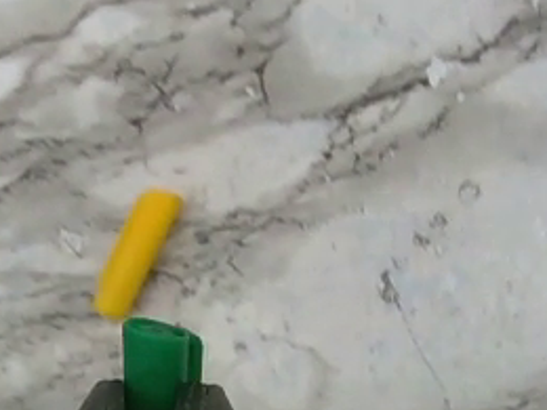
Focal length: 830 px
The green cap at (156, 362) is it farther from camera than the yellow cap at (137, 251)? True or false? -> false
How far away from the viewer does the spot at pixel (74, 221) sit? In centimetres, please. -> Approximately 26.0 centimetres.
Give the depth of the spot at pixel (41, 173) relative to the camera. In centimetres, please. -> I'd say 26.6 centimetres.
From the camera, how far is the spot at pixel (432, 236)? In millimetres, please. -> Its depth is about 243 millimetres.
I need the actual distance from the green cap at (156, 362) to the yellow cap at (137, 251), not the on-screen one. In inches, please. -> Roughly 4.3 inches.
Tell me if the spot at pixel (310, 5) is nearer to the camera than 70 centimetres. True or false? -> true
